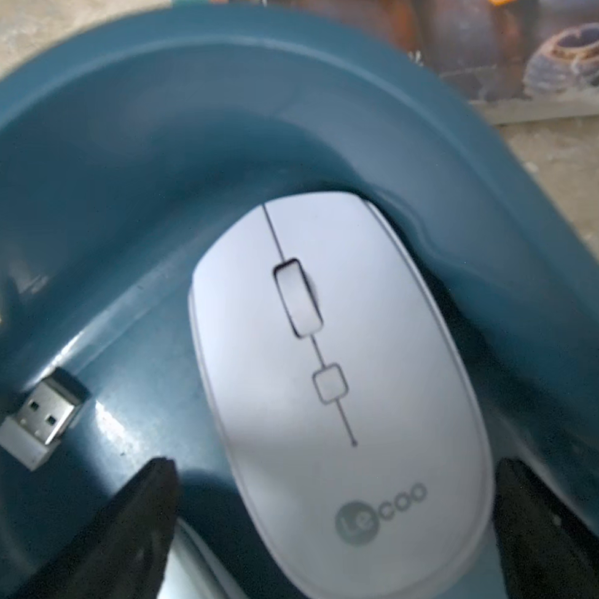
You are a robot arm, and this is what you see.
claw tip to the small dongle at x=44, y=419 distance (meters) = 0.085
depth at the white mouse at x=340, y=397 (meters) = 0.089
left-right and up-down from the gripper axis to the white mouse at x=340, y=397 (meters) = right 0.001, up 0.022
